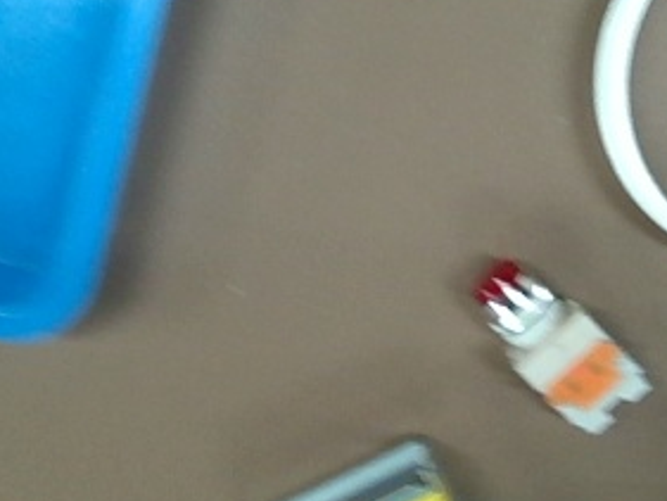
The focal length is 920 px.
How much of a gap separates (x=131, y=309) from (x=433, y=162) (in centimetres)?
15.0

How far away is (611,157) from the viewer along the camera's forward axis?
39.2 centimetres

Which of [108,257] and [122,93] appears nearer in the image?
[122,93]

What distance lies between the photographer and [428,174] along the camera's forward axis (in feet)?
1.305

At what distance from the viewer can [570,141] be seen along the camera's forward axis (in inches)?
15.43

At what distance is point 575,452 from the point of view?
0.422 meters

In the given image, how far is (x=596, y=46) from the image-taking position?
38.3 cm

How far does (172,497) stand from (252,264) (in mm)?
120

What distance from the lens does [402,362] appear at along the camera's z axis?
0.416m

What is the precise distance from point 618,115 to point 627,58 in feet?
0.076

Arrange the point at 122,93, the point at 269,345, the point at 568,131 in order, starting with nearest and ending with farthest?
1. the point at 122,93
2. the point at 568,131
3. the point at 269,345

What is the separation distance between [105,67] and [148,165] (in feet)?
0.167

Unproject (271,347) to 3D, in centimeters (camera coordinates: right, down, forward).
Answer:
(-2.8, 4.4, 41.8)

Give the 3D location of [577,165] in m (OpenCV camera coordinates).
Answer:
(0.106, -0.037, 0.394)

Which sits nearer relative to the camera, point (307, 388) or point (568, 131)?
point (568, 131)

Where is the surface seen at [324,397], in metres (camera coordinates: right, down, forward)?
(-0.004, 0.067, 0.422)

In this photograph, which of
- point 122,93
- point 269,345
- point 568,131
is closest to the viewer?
point 122,93

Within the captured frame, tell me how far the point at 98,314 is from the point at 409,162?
0.155 m

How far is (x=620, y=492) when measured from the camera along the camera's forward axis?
0.425m

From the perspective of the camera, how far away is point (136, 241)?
16.14 inches

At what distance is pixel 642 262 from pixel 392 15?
15.3 cm

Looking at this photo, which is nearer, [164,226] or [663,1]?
[663,1]

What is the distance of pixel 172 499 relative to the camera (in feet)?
1.431
